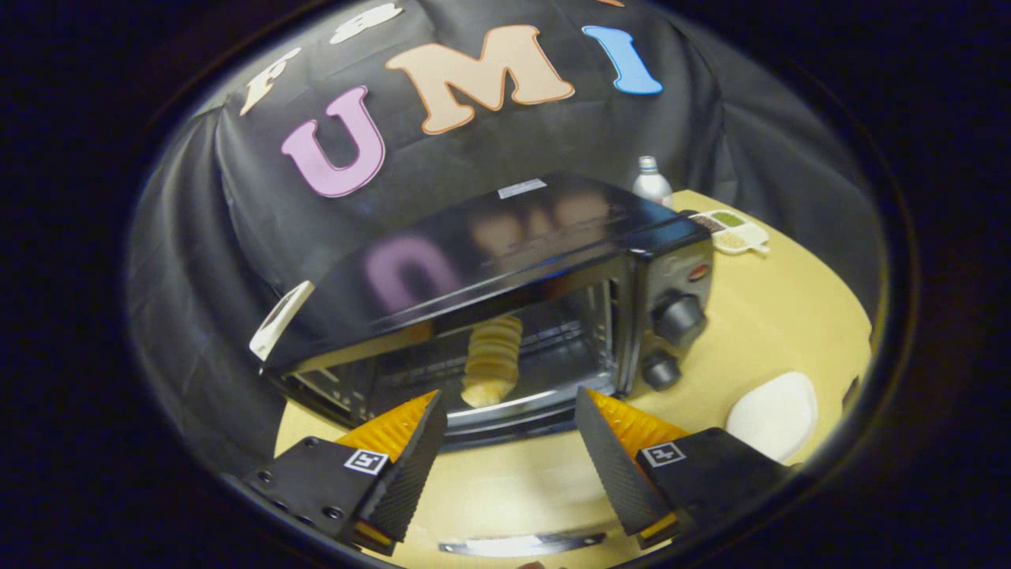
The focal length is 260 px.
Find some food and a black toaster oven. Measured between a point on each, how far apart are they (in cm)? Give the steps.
Food: pixel (492, 361), depth ≈ 20.3 cm
Black toaster oven: pixel (490, 261), depth ≈ 13.5 cm
Offset in the image plane ≈ 8.2 cm
Depth offset = 20.3 - 13.5 = 6.8 cm
Total distance = √(offset in the image plane² + depth offset²) = √(8.2² + 6.8²) = 10.7 cm
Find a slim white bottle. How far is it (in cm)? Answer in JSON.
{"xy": [651, 183], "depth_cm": 29.9}
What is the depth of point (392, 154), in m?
0.473
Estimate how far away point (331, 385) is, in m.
0.188
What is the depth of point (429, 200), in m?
0.571
